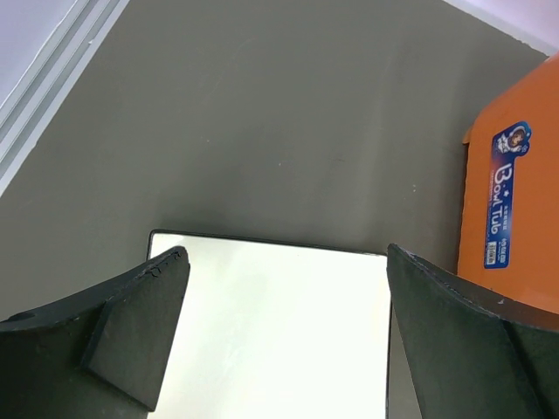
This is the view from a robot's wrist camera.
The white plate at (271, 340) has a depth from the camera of 12 in.
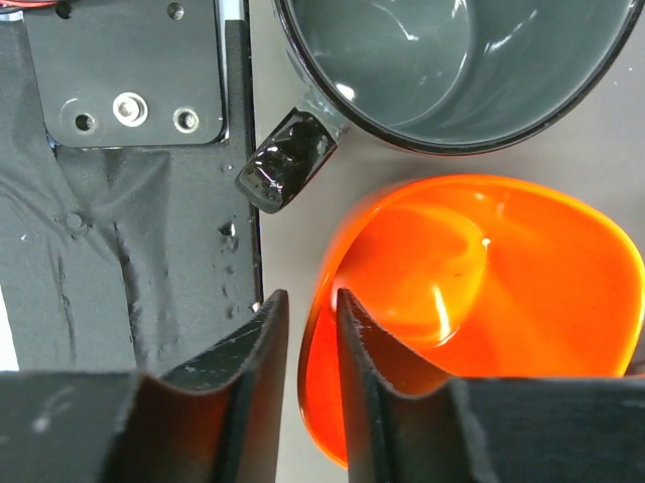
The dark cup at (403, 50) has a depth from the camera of 7 in.
